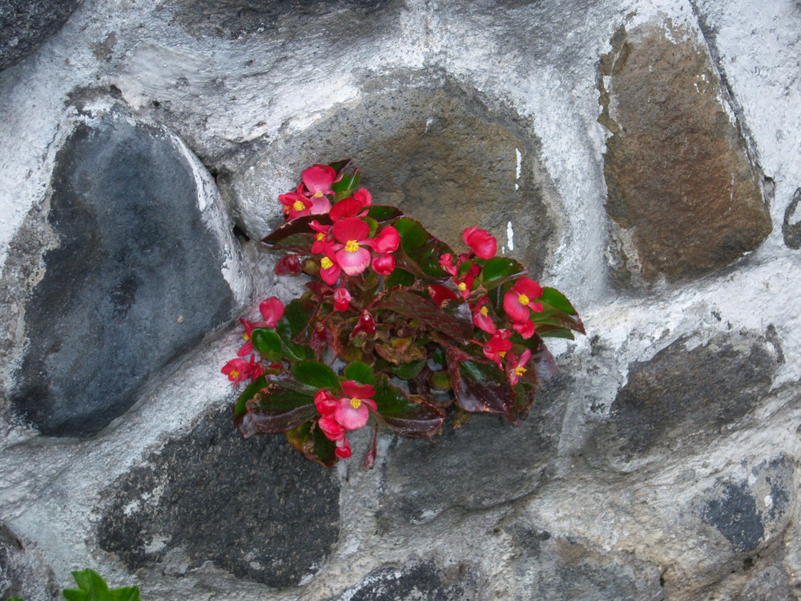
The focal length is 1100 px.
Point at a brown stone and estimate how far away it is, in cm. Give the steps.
Pixel: (674, 161)
Endpoints: (645, 26), (698, 276)
Span in the image = sqrt((698 - 645)^2 + (276 - 26)^2) = 256 px
Physical span: about 17.7 cm
Depth = focal length * physical span / span in the image = 1100 * 17.7 / 256 = 76.1 cm
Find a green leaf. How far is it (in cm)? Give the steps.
Pixel: (405, 410)
Endpoints: (374, 387), (437, 431)
Span in the image = sqrt((437 - 374)^2 + (431 - 387)^2) = 77 px
Physical span: about 5.0 cm
Depth = focal length * physical span / span in the image = 1100 * 5.0 / 77 = 71.4 cm
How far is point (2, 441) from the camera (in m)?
0.68
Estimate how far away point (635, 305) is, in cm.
80.7
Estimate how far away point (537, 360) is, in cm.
76.1
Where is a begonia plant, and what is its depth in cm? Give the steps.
Pixel: (388, 328)
Endpoints: (244, 324), (581, 328)
Span in the image = sqrt((581 - 244)^2 + (328 - 324)^2) = 337 px
Physical span: about 22.0 cm
Depth = focal length * physical span / span in the image = 1100 * 22.0 / 337 = 71.8 cm
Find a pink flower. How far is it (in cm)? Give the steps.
Pixel: (352, 244)
Endpoints: (349, 217), (356, 275)
Span in the image = sqrt((356 - 349)^2 + (275 - 217)^2) = 58 px
Physical span: about 3.6 cm
Depth = focal length * physical span / span in the image = 1100 * 3.6 / 58 = 68.3 cm
